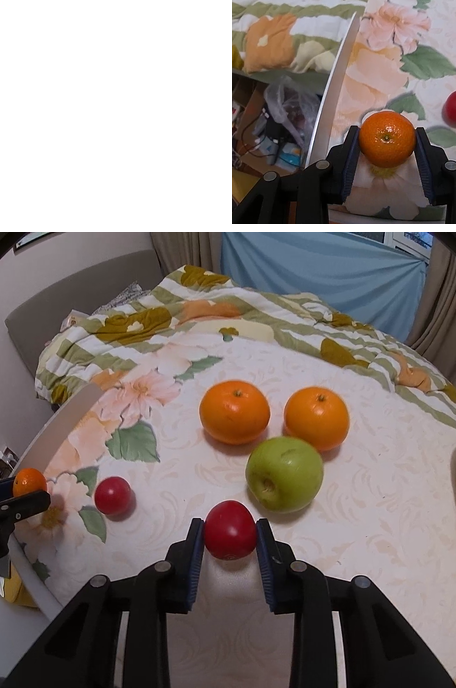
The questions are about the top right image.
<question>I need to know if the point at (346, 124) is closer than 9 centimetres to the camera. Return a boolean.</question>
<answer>false</answer>
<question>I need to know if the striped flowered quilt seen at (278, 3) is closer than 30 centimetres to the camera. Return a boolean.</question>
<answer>false</answer>
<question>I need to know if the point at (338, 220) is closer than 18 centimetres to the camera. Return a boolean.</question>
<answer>true</answer>
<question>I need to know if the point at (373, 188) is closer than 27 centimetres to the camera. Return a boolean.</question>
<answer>true</answer>
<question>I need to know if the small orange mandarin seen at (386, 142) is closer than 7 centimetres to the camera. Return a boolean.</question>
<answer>false</answer>
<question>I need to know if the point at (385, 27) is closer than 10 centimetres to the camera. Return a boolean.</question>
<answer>false</answer>
